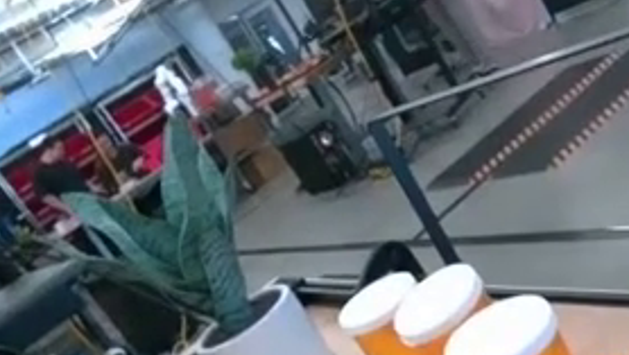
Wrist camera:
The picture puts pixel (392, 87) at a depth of three hundred ninety-eight centimetres.
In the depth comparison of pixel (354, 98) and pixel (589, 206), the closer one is pixel (589, 206).
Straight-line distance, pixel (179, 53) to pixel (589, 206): two hundred seventy-four centimetres.
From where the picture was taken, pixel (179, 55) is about four hundred forty-eight centimetres away.
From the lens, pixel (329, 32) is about four hundred sixteen centimetres away.
